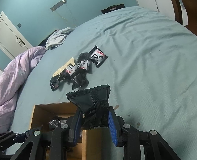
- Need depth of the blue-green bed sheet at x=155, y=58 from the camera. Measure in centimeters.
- Around 22.9 cm.
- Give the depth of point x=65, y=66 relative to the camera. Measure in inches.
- The camera is 15.7 in from point x=65, y=66.
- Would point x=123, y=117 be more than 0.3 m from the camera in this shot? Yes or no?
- No.
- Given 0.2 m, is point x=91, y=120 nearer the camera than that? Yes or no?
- Yes.
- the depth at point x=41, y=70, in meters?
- Approximately 0.540 m.
